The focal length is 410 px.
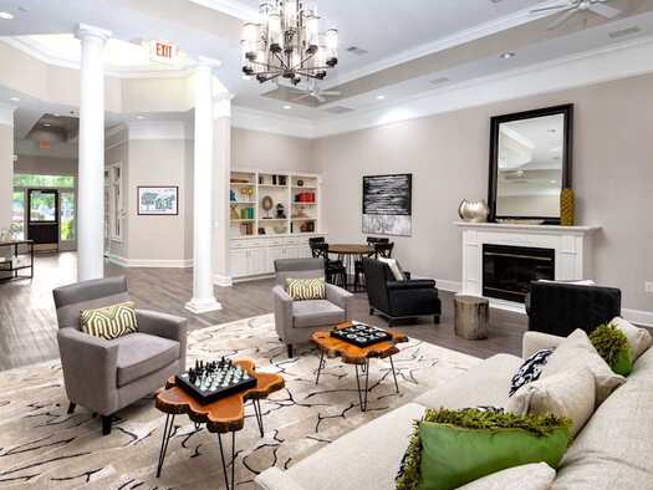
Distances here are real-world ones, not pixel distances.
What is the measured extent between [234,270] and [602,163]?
6.24 m

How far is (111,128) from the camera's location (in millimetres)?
10189

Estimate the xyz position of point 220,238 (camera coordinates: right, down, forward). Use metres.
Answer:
(-2.10, -0.13, 7.97)

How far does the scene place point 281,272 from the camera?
15.5 ft

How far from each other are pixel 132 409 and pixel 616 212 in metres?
6.23

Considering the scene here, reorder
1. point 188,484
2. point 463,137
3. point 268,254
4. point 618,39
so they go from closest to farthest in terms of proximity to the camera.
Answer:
point 188,484, point 618,39, point 463,137, point 268,254

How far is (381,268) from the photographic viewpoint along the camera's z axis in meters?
5.45

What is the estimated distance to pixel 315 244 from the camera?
789 cm

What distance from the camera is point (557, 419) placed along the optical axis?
122 cm

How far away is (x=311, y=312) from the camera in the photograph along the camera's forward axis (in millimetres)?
4127

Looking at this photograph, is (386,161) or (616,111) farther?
(386,161)

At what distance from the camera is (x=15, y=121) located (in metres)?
9.21

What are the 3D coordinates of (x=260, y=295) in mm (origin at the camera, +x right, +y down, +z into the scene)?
(-1152, 871, 7019)

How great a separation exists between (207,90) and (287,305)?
369cm

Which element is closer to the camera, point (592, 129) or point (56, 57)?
point (592, 129)

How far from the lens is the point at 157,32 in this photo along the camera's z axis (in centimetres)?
466

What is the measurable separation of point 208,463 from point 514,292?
18.1ft

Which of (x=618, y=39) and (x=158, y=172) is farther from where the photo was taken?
(x=158, y=172)

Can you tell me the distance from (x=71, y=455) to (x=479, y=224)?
6124mm

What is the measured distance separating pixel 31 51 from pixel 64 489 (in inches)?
319

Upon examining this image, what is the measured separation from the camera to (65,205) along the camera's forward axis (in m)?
13.5

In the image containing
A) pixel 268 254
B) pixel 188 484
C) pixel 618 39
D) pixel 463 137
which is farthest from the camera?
pixel 268 254

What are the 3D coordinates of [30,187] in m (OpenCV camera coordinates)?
(-9.70, -1.90, 12.77)
